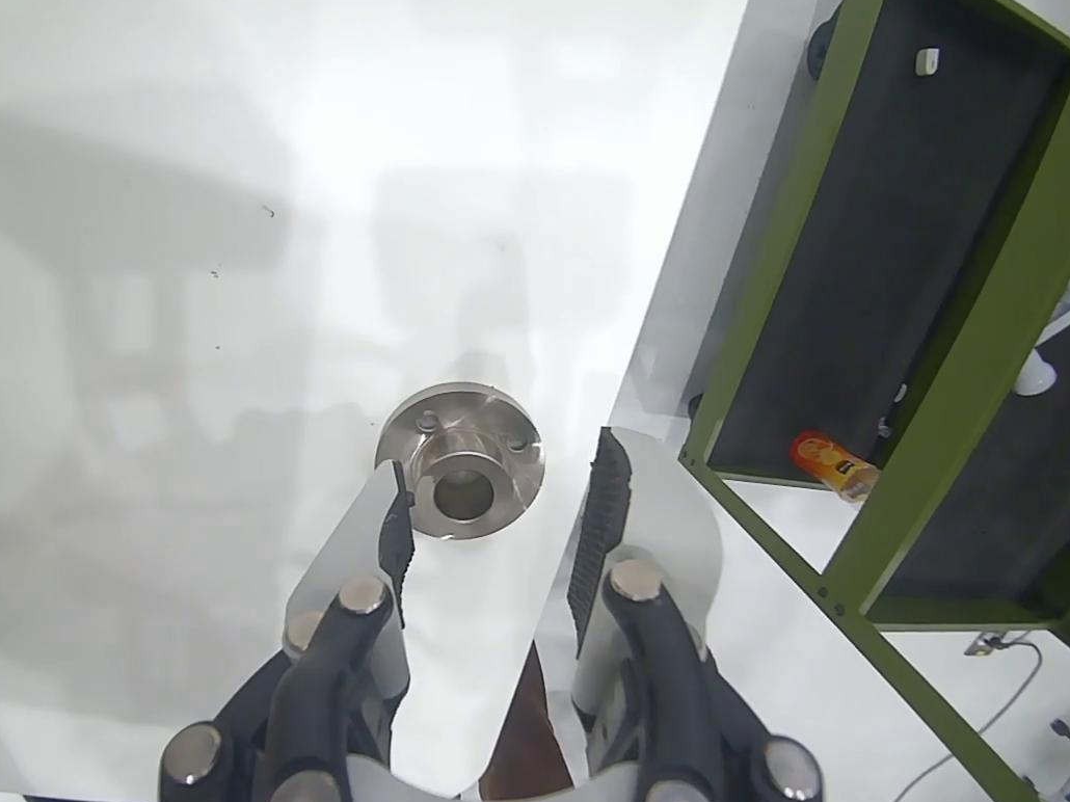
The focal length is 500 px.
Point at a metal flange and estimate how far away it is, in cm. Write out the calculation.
Location: (459, 473)
Endpoints: (422, 391), (504, 526)
Span in the image = √((504 - 422)² + (526 - 391)²) = 158 px
Physical span ≈ 5.0 cm
Distance = focal length · physical span / span in the image = 500 · 5.0 / 158 = 15.8 cm
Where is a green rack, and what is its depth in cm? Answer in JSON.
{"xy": [899, 358], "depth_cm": 70.9}
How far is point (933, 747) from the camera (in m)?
1.532
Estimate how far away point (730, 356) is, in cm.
69.3
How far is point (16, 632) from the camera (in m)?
0.184
